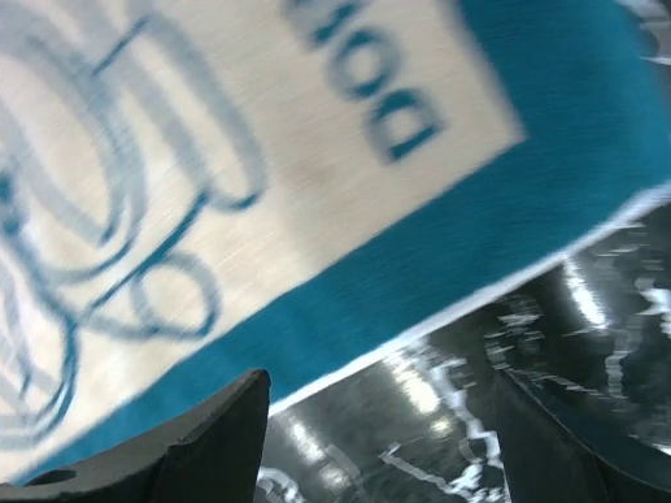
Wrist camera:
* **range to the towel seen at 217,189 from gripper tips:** 13.6 cm
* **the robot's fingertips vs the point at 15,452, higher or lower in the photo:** higher
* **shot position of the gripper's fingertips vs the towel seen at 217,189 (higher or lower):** lower
